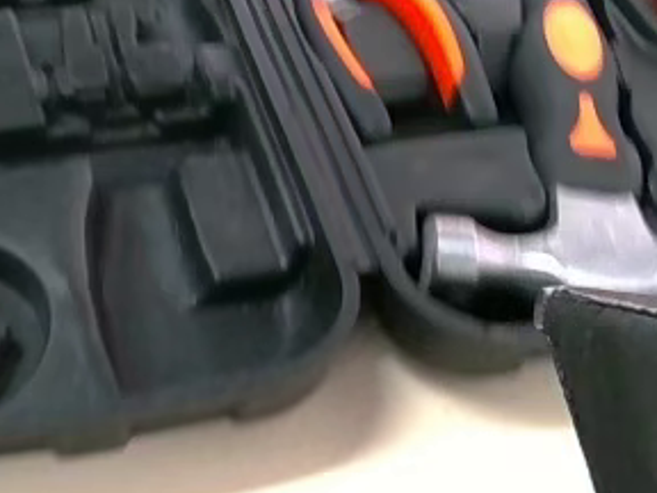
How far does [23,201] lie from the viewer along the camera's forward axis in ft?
0.766

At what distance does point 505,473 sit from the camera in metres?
0.227

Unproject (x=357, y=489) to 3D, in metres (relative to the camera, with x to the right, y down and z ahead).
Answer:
(0.007, 0.059, 0.220)

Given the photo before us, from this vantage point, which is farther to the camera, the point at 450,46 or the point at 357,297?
the point at 450,46

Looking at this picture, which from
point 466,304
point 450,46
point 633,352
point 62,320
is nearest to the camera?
point 633,352

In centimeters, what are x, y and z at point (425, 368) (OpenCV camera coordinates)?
(2.5, 3.3, 24.5)

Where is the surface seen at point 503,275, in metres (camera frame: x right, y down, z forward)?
(0.045, 0.008, 0.245)

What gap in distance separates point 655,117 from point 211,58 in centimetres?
13.7

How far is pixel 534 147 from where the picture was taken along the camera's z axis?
275 millimetres

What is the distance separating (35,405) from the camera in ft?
0.648

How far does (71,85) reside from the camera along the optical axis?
26.3 centimetres

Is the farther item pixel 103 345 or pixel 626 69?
pixel 626 69

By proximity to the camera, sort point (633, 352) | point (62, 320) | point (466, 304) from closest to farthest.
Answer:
point (633, 352) < point (62, 320) < point (466, 304)

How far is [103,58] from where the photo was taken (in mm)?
279

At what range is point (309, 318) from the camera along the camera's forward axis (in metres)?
0.233

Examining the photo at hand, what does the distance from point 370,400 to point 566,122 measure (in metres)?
0.105

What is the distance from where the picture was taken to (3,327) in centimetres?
21.4

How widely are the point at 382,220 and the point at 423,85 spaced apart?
6.8 cm

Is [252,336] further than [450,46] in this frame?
No

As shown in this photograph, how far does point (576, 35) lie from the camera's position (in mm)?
302

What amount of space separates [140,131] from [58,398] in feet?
0.331

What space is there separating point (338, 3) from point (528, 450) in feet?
0.534

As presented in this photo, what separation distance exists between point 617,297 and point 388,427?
14.6cm
